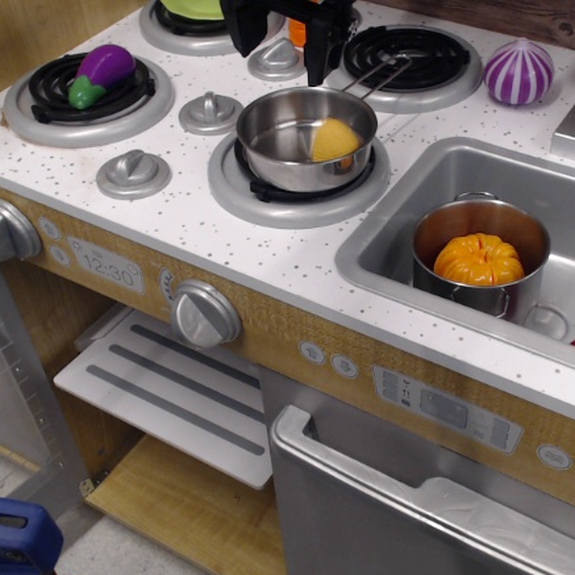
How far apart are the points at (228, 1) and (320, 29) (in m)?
0.07
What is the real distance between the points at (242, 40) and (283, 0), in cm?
4.7
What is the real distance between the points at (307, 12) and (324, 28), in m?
0.02
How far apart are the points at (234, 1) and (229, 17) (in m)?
0.01
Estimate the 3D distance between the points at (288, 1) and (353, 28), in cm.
4.3
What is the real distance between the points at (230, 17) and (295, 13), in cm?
4.7
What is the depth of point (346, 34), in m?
0.47
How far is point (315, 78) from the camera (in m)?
0.50
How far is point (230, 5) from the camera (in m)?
0.49
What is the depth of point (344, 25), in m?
0.47
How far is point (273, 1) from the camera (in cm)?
48.6
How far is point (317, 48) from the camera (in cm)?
48.0
